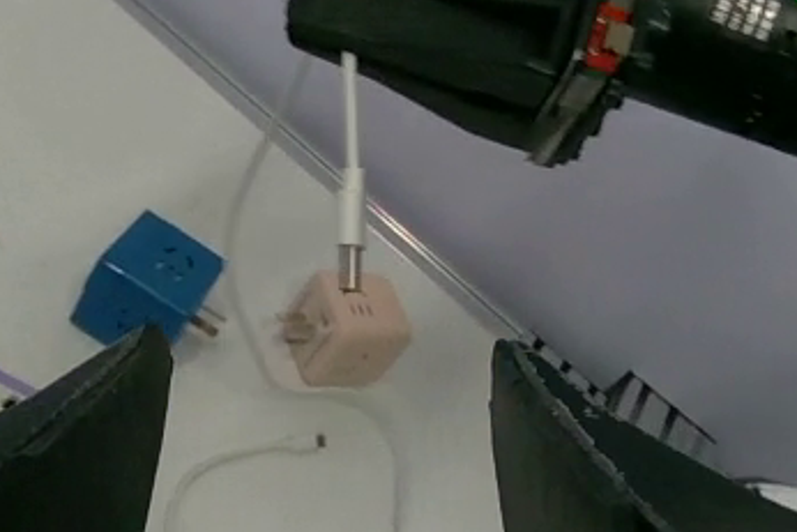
Input: To reach the beige adapter at <344, 335>, does the blue plug at <153, 277> need to go left or right, judging by the image?
Output: right
Input: Is the width of the beige adapter at <344, 335> greater than 0.1 metres? (Y/N)
Output: N
